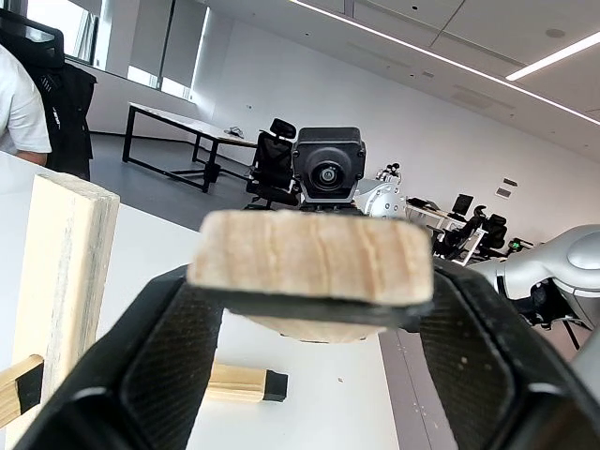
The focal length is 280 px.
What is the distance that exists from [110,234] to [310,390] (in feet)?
1.07

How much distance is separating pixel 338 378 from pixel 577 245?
327 millimetres

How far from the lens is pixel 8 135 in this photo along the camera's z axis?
90.6 cm

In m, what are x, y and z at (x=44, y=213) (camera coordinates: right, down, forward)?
(-0.131, -0.015, 0.140)

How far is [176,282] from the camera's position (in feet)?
0.23

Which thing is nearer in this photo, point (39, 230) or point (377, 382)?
point (39, 230)

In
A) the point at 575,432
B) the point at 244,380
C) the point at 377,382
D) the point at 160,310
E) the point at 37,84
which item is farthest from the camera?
the point at 37,84

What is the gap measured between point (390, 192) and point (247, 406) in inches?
11.32

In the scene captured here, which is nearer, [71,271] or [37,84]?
[71,271]

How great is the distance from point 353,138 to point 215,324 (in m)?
0.13

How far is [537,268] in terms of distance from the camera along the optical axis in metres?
0.26

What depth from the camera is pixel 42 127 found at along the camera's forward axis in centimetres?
96.4

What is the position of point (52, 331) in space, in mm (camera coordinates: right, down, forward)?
(-134, 46, 148)

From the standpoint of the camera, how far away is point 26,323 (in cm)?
14.9

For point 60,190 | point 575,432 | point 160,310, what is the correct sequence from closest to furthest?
point 575,432 → point 160,310 → point 60,190

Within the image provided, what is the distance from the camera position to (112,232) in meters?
0.16

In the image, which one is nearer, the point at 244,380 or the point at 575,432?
the point at 575,432

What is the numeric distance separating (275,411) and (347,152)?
12.23 inches

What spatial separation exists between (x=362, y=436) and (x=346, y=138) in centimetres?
35.1

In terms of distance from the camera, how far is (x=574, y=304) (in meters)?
0.24

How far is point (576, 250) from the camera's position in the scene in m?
0.24

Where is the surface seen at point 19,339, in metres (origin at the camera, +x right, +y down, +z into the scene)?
(-0.156, 0.052, 0.151)

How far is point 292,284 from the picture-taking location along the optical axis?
0.06 metres
